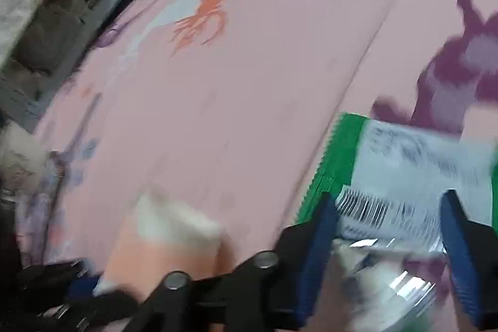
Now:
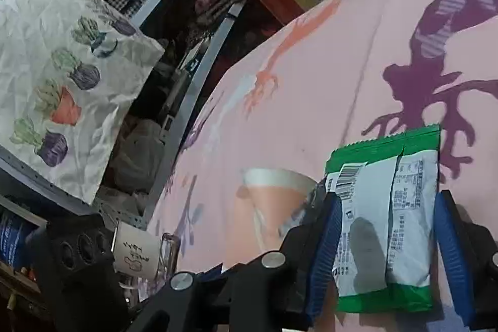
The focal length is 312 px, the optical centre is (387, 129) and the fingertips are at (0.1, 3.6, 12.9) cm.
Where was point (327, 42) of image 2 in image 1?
[303, 6]
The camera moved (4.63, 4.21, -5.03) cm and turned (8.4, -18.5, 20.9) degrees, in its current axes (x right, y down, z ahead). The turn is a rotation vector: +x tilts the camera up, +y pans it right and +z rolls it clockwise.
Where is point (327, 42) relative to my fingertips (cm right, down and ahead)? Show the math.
Same point in image 1: (303, 6)
Lens distortion: too large to triangulate
Depth ≈ 30.9 cm
Right of the camera ≈ -6.2 cm
Down from the camera ≈ -9.0 cm
Offset = (right, down, depth) - fingertips = (-6.2, -9.0, 30.9) - (0.1, 3.6, 12.9) = (-6.3, -12.6, 18.0) cm
Between the fingers? no
